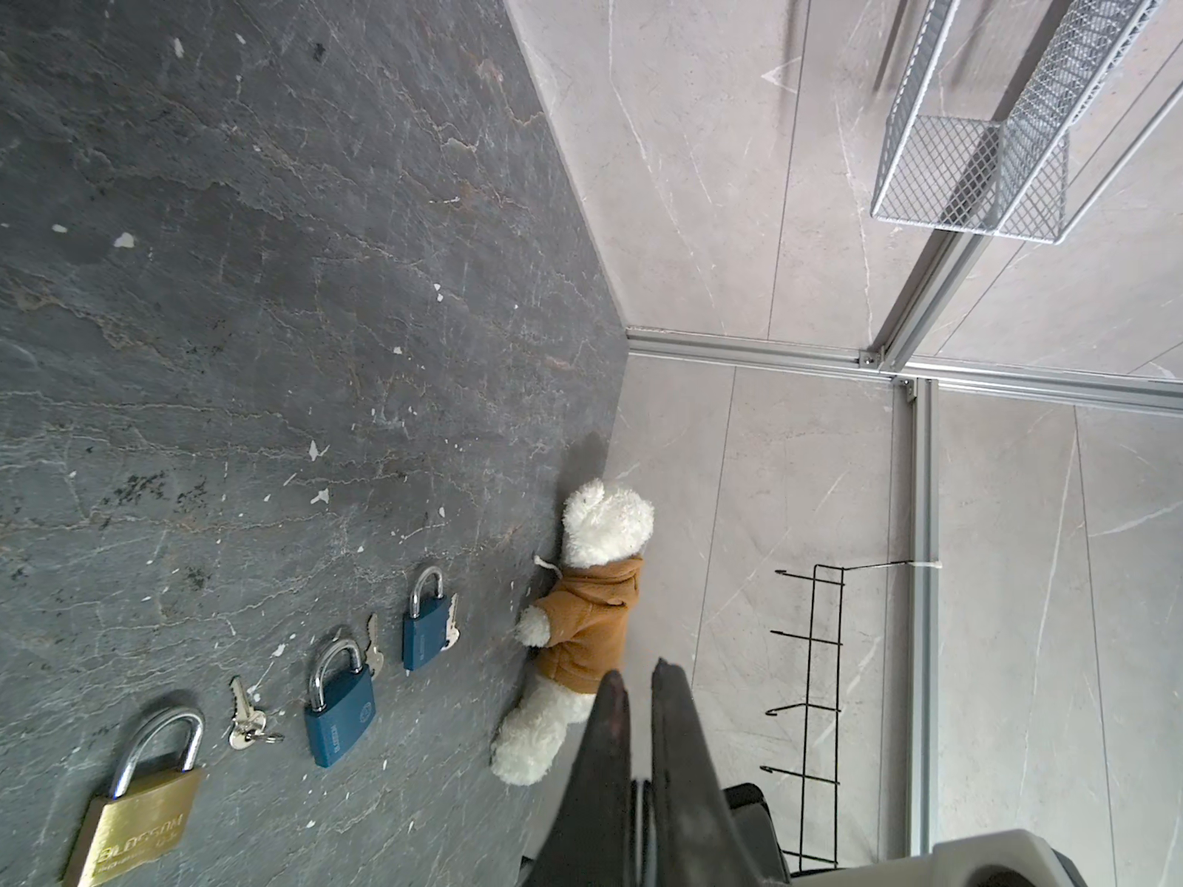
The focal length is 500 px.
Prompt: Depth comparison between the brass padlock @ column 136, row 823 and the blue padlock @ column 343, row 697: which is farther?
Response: the blue padlock

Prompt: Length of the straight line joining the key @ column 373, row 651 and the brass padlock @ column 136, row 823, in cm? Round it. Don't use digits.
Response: thirteen centimetres

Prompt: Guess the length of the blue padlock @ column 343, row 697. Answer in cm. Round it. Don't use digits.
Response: six centimetres

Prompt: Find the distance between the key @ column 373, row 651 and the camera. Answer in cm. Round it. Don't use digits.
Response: thirty-one centimetres

